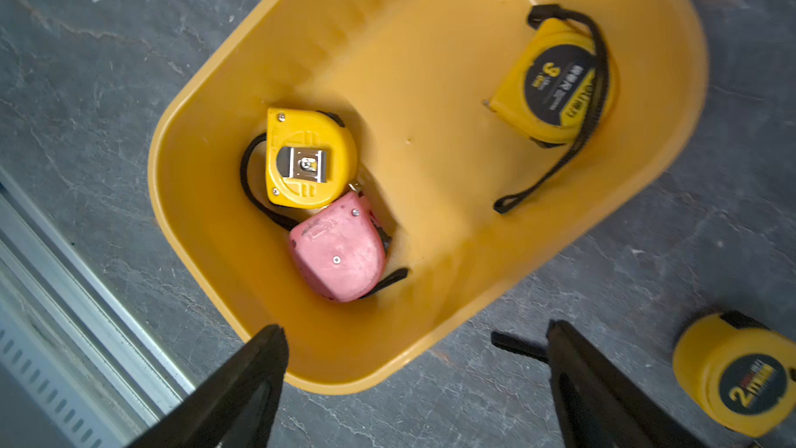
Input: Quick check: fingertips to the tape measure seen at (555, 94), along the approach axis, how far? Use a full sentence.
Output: The forward offset of the tape measure seen at (555, 94) from the gripper's fingertips along the gripper's pointing direction is 10.1 centimetres.
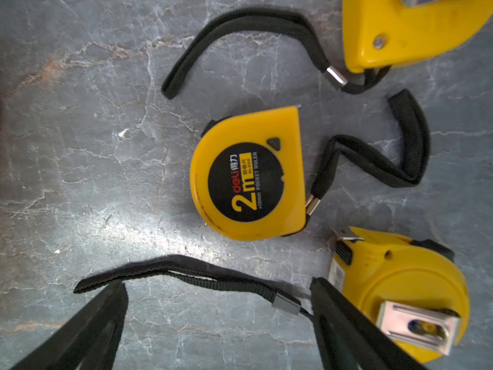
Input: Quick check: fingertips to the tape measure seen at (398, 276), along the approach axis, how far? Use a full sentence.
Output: The forward offset of the tape measure seen at (398, 276) from the gripper's fingertips along the gripper's pointing direction is 0.6 centimetres.
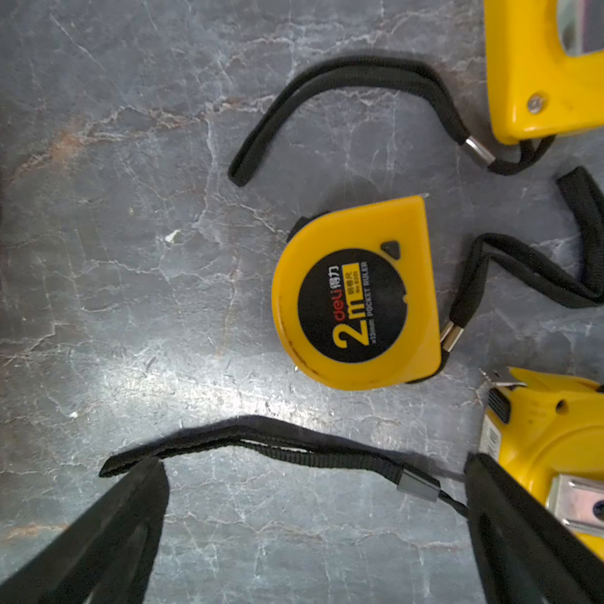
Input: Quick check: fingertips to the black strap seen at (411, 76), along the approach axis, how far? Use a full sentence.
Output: The forward offset of the black strap seen at (411, 76) from the gripper's fingertips along the gripper's pointing direction is 7.7 centimetres.
